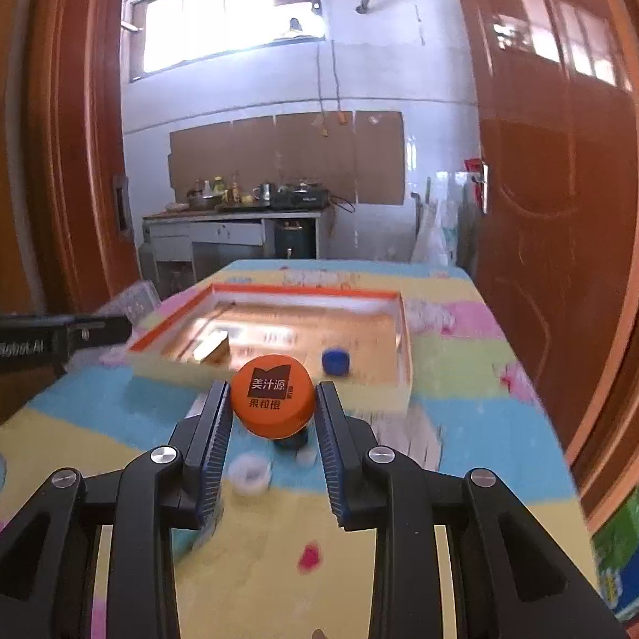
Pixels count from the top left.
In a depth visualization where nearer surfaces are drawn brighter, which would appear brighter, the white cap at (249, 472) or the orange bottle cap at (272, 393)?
the orange bottle cap
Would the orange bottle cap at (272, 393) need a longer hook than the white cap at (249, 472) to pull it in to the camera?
no
